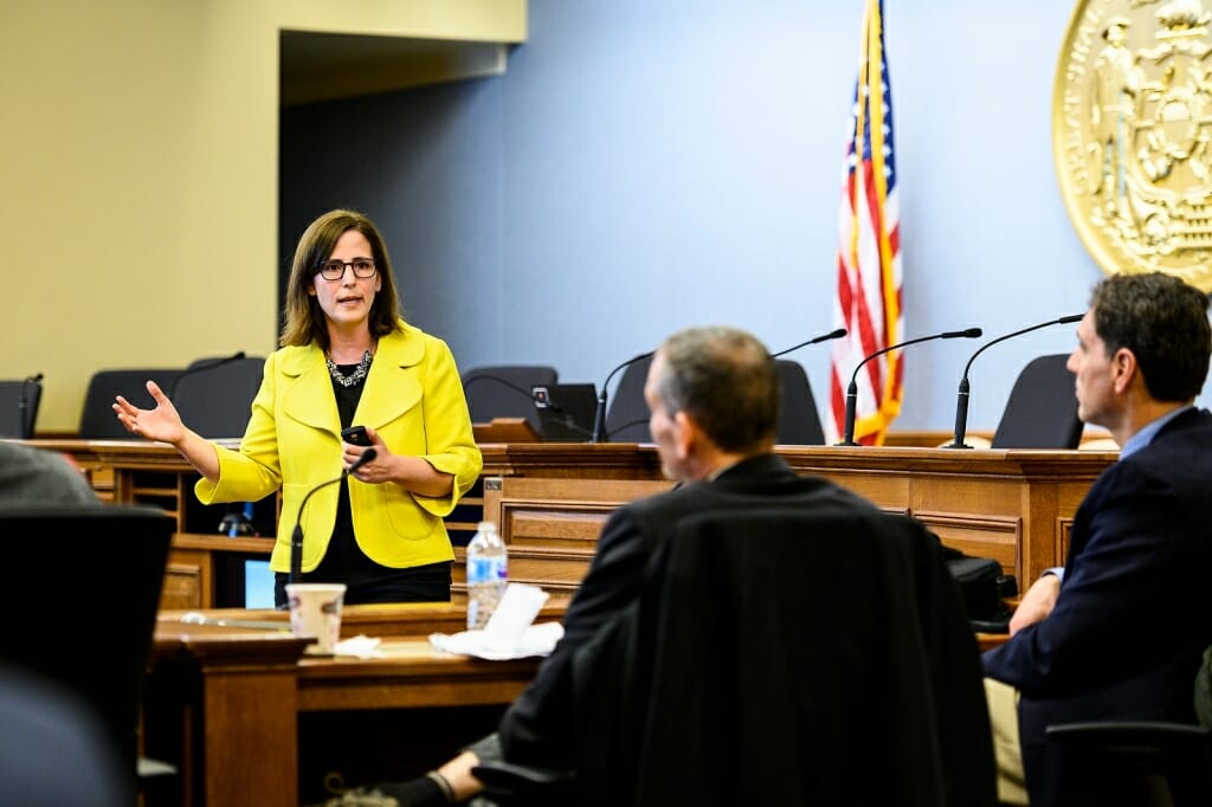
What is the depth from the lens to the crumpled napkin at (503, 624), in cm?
550.0
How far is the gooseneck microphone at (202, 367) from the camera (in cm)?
1458.6
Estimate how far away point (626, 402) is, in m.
11.211
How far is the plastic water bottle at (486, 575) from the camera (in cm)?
603.5
